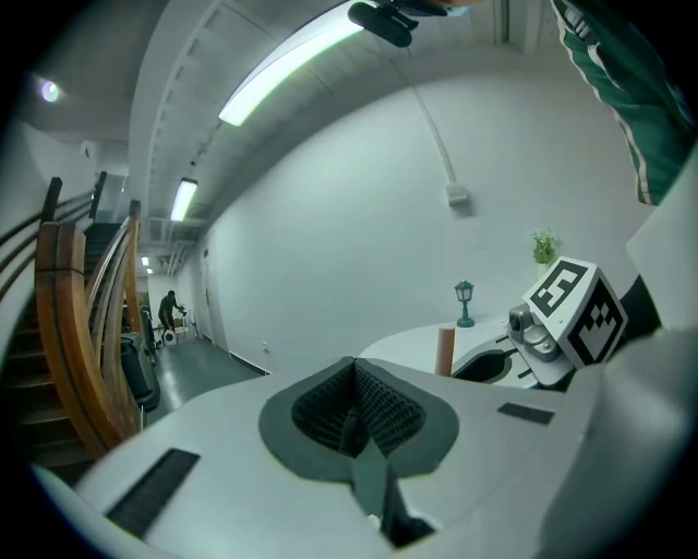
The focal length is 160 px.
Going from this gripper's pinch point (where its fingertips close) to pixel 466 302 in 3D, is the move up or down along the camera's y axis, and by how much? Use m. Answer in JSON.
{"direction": "down", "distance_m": 0.053}

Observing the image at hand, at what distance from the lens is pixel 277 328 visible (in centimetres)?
136.1

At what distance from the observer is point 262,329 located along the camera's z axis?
4.920 feet

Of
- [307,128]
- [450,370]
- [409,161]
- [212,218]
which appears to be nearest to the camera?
[450,370]

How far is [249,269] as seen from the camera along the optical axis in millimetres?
1552

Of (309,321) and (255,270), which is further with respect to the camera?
(255,270)

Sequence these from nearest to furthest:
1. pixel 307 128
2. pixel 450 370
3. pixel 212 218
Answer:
pixel 450 370 < pixel 307 128 < pixel 212 218

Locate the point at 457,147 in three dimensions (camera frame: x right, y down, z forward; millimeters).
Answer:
(525, -646, 617)

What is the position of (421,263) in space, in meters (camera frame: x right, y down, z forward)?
(0.335, -0.065, 0.766)

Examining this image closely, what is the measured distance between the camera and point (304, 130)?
1.098m

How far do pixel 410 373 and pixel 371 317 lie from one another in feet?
2.794

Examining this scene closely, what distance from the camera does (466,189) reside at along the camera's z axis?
0.630m

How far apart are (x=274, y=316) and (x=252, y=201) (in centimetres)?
120.0

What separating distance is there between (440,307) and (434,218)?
1.393ft

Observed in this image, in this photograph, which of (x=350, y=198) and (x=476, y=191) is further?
(x=350, y=198)

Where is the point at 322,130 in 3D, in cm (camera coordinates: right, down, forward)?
(-23.1, -112.1, 100.8)

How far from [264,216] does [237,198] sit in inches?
31.37

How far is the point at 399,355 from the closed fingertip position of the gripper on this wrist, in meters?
0.441

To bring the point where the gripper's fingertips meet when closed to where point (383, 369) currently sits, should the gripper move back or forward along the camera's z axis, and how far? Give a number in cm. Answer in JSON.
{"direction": "back", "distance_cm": 2.0}

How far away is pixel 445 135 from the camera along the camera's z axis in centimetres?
63.3

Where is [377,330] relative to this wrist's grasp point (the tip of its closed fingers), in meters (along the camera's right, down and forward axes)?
(0.135, 0.247, 0.788)

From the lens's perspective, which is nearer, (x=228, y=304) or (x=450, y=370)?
(x=450, y=370)

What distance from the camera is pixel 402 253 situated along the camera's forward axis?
2.650 feet

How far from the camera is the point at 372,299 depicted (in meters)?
0.905

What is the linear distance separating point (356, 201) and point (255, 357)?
194.5 cm

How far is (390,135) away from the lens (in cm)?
77.5

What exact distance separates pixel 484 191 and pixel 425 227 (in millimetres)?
334
